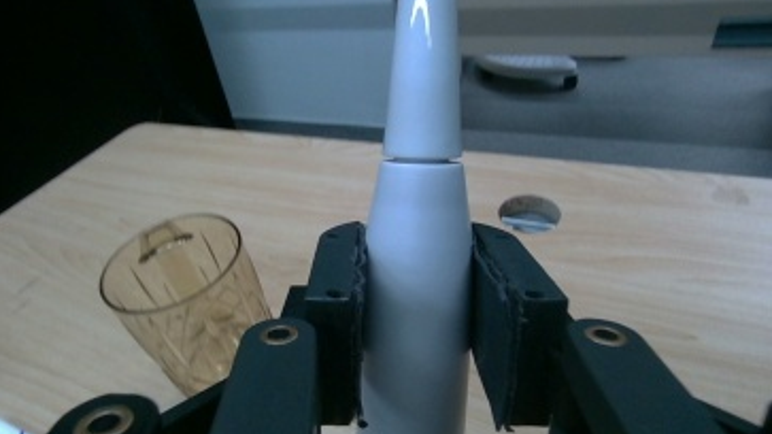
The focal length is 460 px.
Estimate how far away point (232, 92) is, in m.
1.722
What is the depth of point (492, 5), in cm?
120.5
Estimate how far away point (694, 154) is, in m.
1.308
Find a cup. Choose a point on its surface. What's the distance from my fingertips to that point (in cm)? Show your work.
Where the fingertips would meet: pixel (410, 258), depth: about 11.2 cm
Cup: pixel (177, 284), depth: about 29.4 cm
Forward = object depth - fingertip depth = 29.4 - 11.2 = 18.2 cm
Right of the fingertips: about -13.4 cm
Down from the fingertips: about 2.7 cm
Total distance = sqrt(forward^2 + right^2 + down^2) = sqrt(18.2^2 + (-13.4)^2 + 2.7^2) = 22.8 cm
